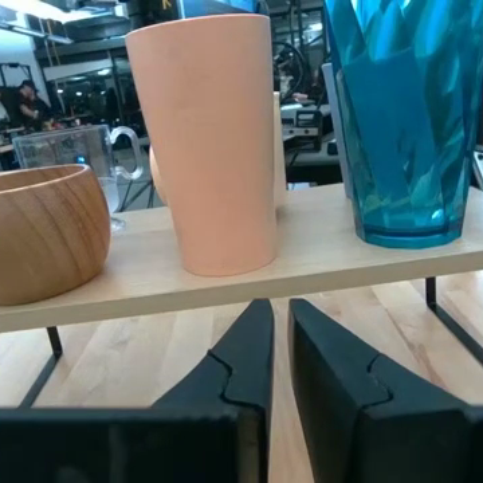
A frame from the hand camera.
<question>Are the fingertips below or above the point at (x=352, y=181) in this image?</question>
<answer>In the image, the fingertips are below the point at (x=352, y=181).</answer>
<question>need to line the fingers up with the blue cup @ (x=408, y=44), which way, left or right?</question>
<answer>Right for the blue cup @ (x=408, y=44).</answer>
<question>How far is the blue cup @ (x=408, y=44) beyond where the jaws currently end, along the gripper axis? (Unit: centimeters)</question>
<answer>About 13.5 centimeters, forward only.</answer>
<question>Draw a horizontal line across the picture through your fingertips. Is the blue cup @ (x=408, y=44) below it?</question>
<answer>No.</answer>
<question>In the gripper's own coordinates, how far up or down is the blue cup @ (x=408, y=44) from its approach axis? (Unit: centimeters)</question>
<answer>It's 7.6 centimeters up.</answer>
